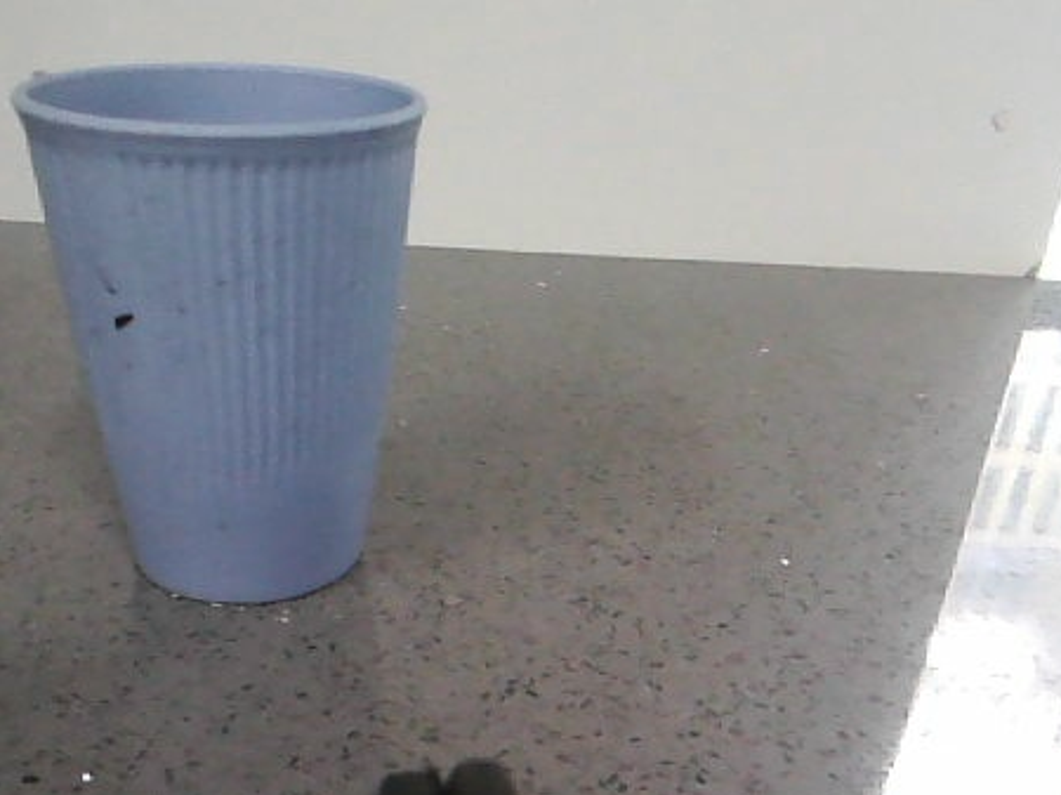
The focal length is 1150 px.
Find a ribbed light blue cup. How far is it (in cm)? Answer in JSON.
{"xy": [232, 329], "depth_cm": 22.9}
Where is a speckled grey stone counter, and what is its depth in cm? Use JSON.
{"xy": [684, 590], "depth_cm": 28.4}
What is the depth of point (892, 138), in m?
0.525
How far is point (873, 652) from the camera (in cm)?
26.5
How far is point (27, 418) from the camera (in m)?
0.361
